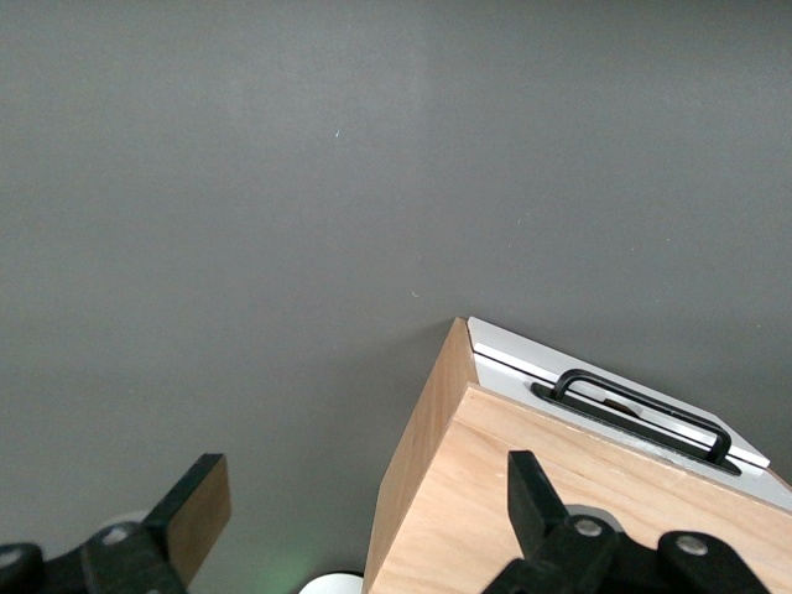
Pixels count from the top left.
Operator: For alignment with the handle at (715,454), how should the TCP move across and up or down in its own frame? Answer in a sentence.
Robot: Move the gripper 29.4 centimeters to the right and 9.8 centimeters down.
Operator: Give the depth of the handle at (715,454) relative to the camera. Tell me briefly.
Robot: About 42.8 centimeters.
